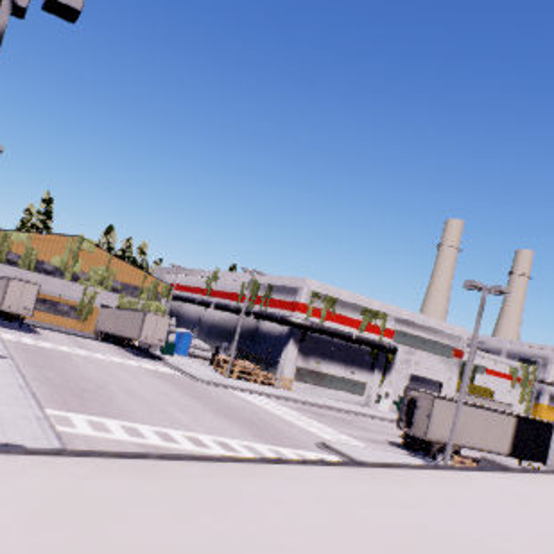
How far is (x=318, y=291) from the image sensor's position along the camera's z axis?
5718cm

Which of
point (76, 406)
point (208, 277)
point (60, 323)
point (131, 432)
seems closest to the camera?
point (131, 432)

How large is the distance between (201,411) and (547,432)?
25.0m

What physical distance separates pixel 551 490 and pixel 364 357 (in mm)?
57145

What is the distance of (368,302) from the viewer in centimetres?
6046

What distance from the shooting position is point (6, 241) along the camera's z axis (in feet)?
190

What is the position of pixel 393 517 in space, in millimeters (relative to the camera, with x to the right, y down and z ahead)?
(604, 1292, 3150)

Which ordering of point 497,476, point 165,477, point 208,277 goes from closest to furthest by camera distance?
point 165,477
point 497,476
point 208,277

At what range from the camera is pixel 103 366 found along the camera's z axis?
38.1m

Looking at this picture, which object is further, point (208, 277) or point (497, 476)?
point (208, 277)

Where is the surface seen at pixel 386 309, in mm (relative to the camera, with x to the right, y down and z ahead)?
(11062, 3527, 61728)

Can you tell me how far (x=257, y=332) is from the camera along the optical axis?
203 ft

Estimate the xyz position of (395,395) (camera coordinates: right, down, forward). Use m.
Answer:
(12.28, 12.83, 63.22)

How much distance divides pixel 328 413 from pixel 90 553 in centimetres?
4692

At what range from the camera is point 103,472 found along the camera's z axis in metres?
2.89

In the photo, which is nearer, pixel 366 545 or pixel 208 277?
pixel 366 545

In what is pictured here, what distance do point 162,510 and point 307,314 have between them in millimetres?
54386

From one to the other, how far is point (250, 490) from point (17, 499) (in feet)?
4.06

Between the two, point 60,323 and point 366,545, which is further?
point 60,323

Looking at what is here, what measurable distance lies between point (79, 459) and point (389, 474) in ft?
7.02

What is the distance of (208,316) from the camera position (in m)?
73.0

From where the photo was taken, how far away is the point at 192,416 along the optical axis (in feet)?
94.4

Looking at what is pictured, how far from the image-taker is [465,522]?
332 cm
